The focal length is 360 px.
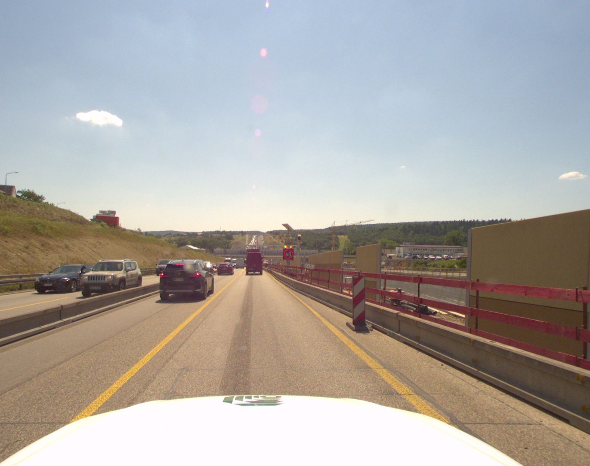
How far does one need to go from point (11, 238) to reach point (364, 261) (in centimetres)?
3011

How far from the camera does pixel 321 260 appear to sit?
4378 centimetres

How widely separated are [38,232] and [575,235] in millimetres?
41933

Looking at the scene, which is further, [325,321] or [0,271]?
[0,271]

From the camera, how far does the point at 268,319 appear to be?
9.26m

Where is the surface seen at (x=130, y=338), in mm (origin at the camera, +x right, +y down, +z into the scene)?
(-3352, 2097, 6719)

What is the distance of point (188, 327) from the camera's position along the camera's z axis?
7922 millimetres

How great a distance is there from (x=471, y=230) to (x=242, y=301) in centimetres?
899

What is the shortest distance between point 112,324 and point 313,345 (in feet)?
16.9

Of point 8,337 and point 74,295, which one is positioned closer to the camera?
point 8,337

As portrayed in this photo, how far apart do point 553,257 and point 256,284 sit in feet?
55.2

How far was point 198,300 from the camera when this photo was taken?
43.7 feet

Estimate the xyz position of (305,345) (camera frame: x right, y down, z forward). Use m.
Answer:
(0.14, 2.01, 6.45)

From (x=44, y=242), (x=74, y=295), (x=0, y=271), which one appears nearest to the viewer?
(x=74, y=295)

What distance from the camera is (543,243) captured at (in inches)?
438

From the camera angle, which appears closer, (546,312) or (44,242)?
(546,312)

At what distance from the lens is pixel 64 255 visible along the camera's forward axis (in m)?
33.8

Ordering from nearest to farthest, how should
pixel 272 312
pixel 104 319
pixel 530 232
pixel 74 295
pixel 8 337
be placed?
1. pixel 8 337
2. pixel 104 319
3. pixel 272 312
4. pixel 530 232
5. pixel 74 295

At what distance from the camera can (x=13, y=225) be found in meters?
31.2

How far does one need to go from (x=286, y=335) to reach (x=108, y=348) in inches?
134

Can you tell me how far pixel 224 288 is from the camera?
19823mm

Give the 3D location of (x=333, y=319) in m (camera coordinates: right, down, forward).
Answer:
(0.90, 2.18, 9.14)

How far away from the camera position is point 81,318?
886cm
